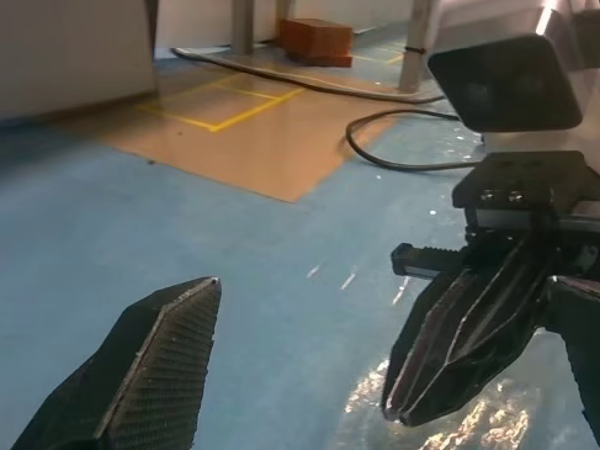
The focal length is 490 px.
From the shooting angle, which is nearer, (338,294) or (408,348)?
(408,348)

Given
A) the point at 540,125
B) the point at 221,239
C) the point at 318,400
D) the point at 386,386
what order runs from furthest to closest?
the point at 221,239 > the point at 318,400 > the point at 540,125 > the point at 386,386

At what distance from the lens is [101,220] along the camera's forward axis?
0.35m

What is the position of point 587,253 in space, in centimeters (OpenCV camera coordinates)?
(8.9, 0.9, 14.4)

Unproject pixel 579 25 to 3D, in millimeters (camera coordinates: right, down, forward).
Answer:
(74, -53, 126)

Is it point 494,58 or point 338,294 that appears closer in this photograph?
point 494,58

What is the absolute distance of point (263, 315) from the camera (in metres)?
0.27

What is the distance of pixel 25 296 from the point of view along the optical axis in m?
0.28

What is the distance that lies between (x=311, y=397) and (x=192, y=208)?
194 millimetres

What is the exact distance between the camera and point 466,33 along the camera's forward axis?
0.444ft

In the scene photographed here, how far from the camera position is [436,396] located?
0.11 meters

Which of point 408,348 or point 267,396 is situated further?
point 267,396

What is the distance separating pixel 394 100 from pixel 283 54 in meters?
0.29

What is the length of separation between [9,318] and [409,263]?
0.21m

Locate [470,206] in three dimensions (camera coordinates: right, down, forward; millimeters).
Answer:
(56, -6, 155)

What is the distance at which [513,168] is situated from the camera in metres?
0.16

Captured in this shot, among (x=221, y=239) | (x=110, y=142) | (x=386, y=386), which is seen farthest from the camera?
(x=110, y=142)

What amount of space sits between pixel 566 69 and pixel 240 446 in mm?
180

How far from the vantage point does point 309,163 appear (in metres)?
0.45

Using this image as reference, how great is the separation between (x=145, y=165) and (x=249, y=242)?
0.15 meters

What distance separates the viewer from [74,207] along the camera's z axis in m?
0.36

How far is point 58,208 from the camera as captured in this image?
361 mm
